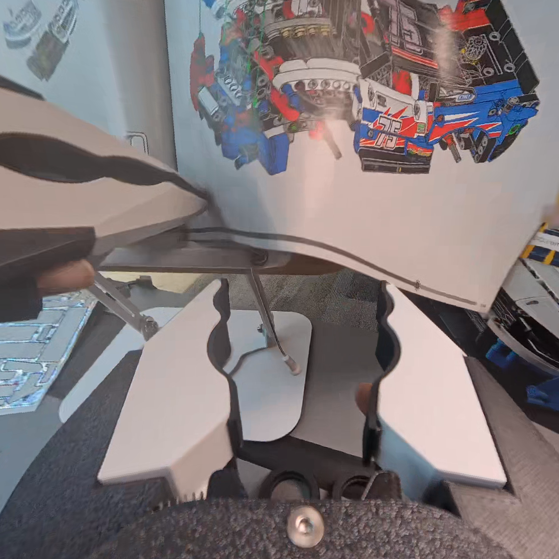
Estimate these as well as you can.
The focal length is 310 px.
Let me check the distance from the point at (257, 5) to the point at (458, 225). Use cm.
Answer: 13.5 centimetres.
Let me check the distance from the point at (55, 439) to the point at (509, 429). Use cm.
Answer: 9.9 centimetres.
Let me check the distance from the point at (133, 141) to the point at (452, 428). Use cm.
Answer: 18.5 centimetres.
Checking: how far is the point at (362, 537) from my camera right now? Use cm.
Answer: 4.3 centimetres.
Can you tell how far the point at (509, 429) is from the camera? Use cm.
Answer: 6.1 centimetres.
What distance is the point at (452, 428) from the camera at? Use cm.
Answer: 6.3 centimetres.
